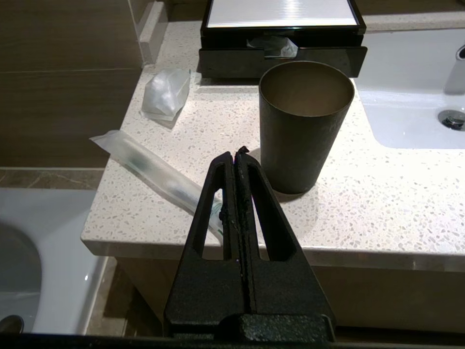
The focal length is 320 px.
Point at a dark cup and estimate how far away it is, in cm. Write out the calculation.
Position in the image: (305, 87)
Opposite edges: (259, 109), (333, 141)
Size in the image = √((333 - 259)² + (141 - 109)²) = 81 px
Physical size ≈ 6.8 cm
Depth = focal length × physical size / size in the image = 320 × 6.8 / 81 = 26.9 cm
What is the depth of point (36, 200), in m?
0.64
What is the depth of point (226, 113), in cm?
41.3
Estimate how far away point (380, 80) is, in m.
0.60
